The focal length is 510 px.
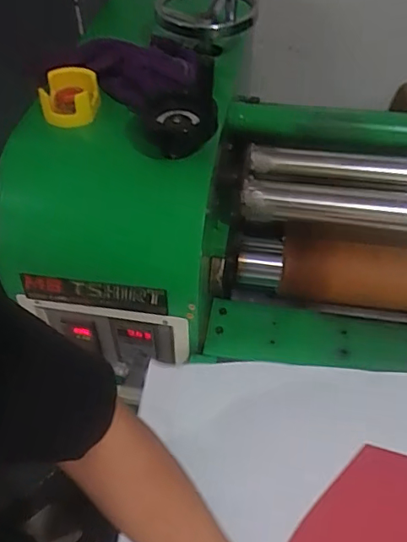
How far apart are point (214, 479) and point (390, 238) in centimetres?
37.6

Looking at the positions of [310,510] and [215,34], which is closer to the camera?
[310,510]

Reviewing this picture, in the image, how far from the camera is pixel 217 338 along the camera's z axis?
72.1 cm

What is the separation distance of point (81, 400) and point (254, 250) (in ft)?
1.381

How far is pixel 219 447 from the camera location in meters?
0.608

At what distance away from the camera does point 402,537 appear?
1.796 ft

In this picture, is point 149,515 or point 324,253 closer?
point 149,515

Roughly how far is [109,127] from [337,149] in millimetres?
291

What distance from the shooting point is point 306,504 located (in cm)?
57.1

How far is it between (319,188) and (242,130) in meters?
0.131

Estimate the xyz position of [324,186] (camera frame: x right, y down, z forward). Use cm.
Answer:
(15.2, -10.5, 65.2)

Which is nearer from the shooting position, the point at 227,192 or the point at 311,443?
the point at 311,443

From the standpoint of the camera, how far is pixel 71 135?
0.655 metres

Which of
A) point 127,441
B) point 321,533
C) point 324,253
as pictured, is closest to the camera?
point 127,441

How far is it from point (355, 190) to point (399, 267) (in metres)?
0.139

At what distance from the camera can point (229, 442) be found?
611 millimetres

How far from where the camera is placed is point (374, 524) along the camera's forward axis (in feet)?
1.825

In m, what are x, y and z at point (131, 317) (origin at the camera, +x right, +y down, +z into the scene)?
(-0.095, 0.061, 0.671)

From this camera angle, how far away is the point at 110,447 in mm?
402

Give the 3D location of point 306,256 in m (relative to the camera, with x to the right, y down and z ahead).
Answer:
(0.143, -0.020, 0.714)

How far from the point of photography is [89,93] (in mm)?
645

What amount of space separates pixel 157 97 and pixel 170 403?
1.223ft

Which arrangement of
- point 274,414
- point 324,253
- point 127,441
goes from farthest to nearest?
1. point 324,253
2. point 274,414
3. point 127,441
